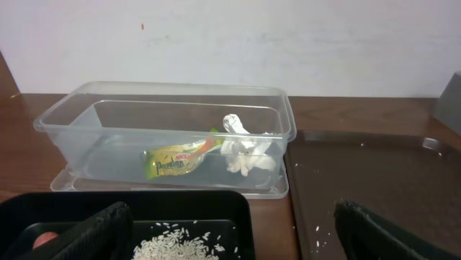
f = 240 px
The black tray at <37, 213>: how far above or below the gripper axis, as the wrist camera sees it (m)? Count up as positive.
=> -0.134
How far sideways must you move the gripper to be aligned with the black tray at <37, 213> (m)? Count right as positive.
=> -0.227
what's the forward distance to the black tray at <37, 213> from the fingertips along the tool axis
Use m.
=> 0.129
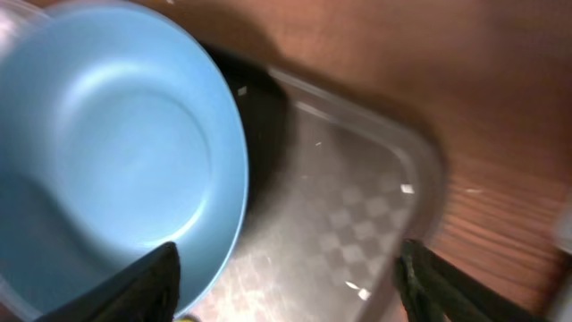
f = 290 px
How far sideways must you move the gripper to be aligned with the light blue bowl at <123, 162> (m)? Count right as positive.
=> -0.125
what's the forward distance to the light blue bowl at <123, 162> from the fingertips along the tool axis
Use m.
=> 0.131
